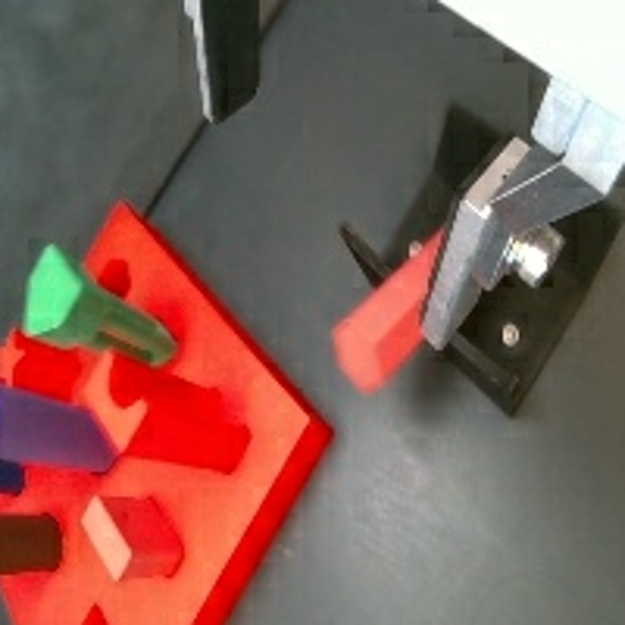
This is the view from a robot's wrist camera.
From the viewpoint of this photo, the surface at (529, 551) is 11.6 in away.
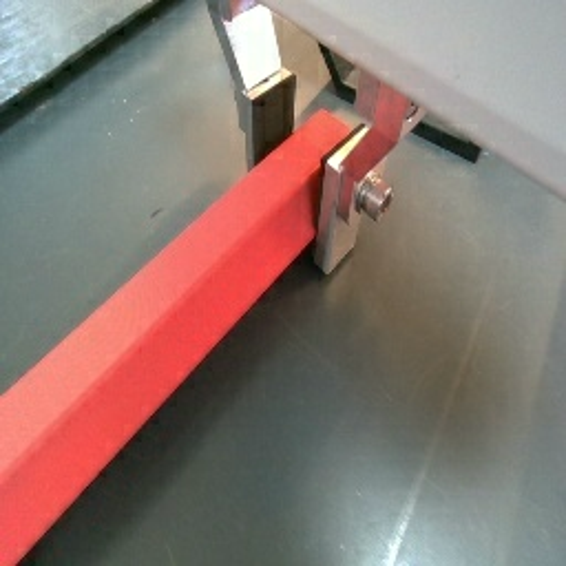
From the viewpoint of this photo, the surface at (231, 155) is 7.1 in away.
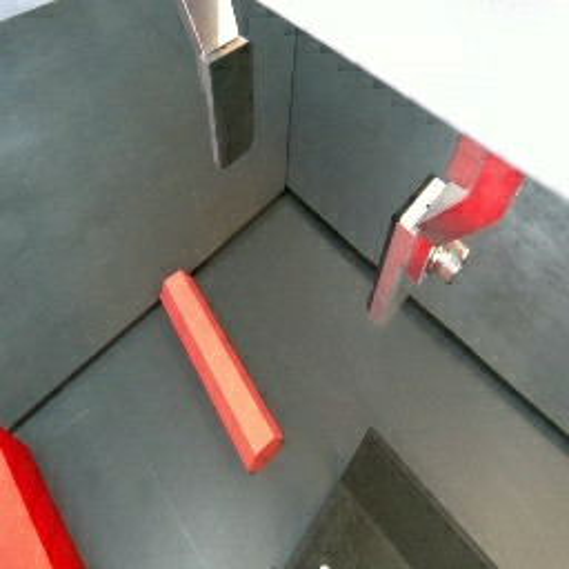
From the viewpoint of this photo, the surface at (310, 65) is 15.6 in away.
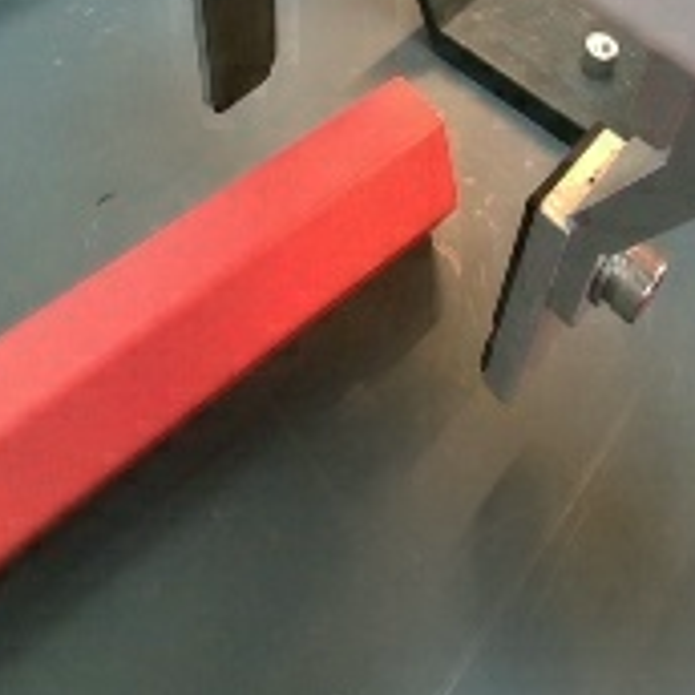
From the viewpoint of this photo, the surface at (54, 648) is 4.9 in away.
